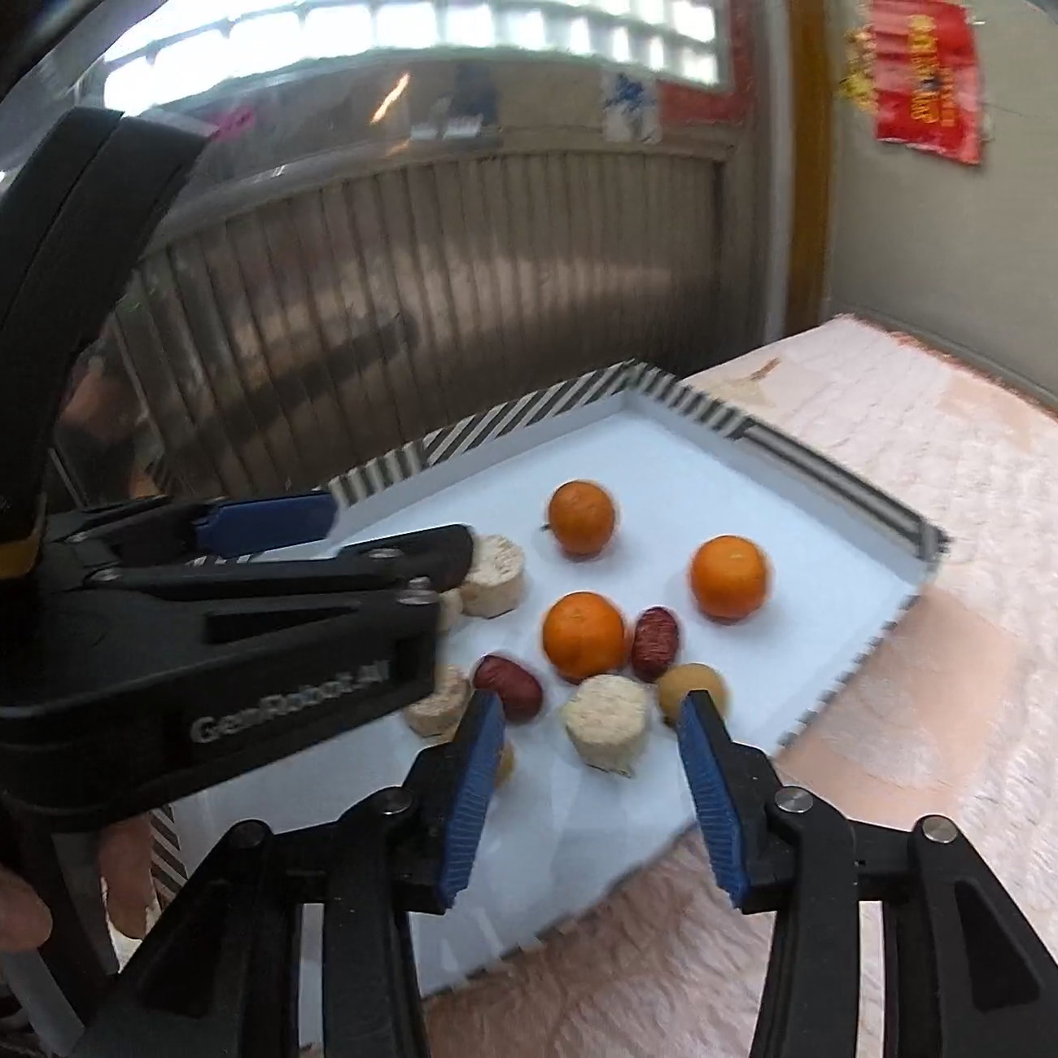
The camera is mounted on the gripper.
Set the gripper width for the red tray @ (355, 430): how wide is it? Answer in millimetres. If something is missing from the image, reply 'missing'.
missing

